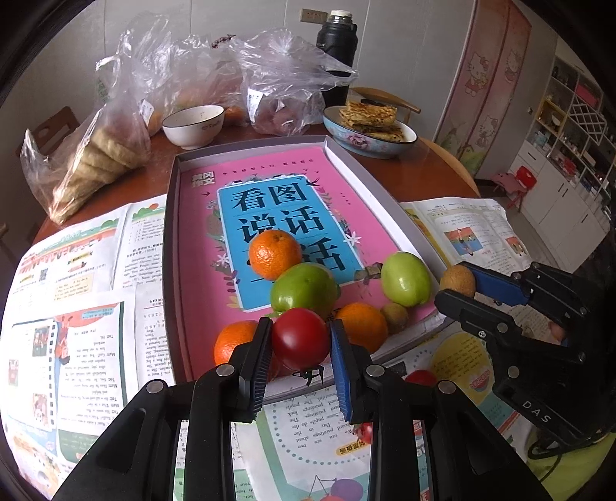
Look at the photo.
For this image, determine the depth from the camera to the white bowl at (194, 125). It's roughly 29.6 cm from the lens.
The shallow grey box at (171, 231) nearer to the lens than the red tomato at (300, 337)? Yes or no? No
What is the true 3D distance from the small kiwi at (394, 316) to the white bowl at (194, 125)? Around 37.1 cm.
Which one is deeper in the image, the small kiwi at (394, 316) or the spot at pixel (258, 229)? That's the spot at pixel (258, 229).
